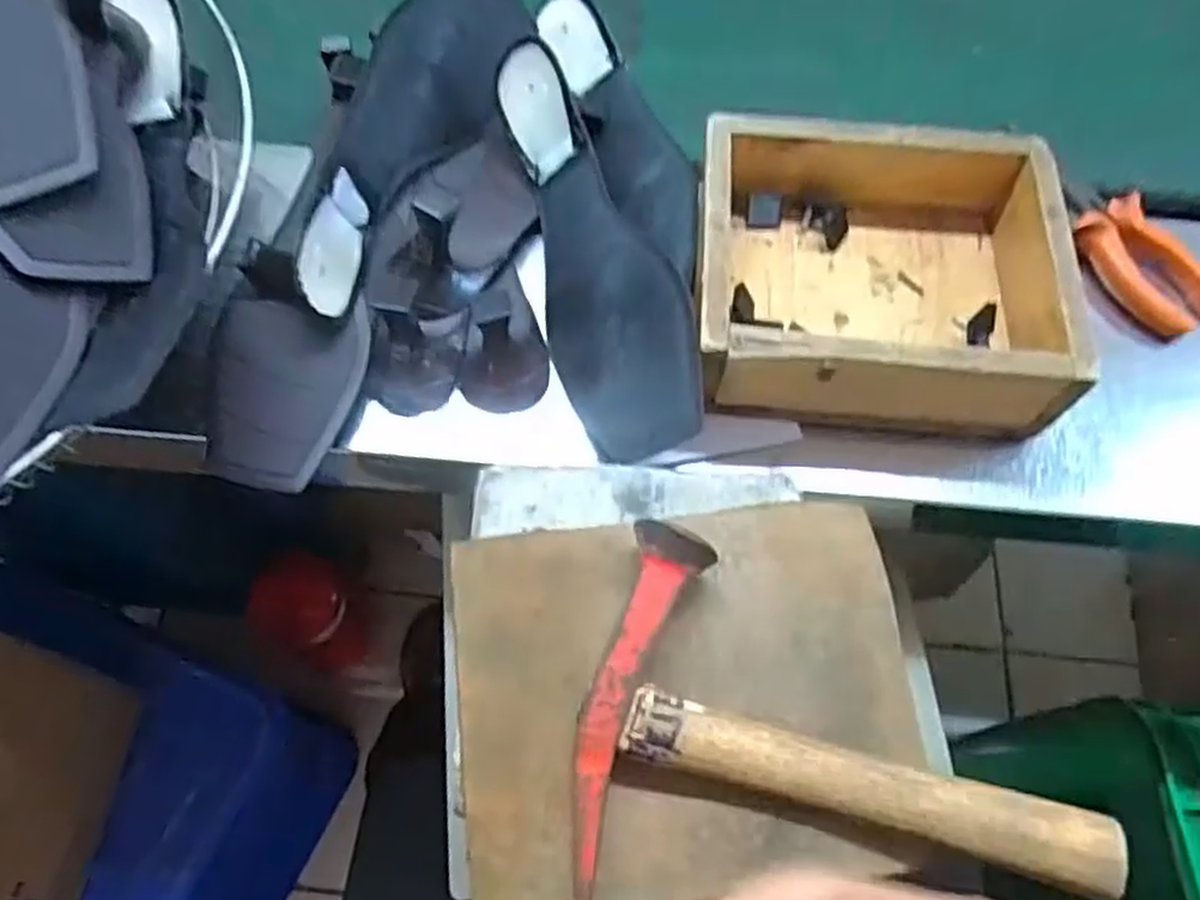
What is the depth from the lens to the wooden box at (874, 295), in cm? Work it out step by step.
Edge pixels: (699, 275), (1081, 275)
Actual size across the line of sight ≈ 19.7 cm
Apparent size = 1081 - 699 = 382 px
Focal length ≈ 840 px
Distance = focal length · actual size / apparent size = 840 · 19.7 / 382 = 43.3 cm
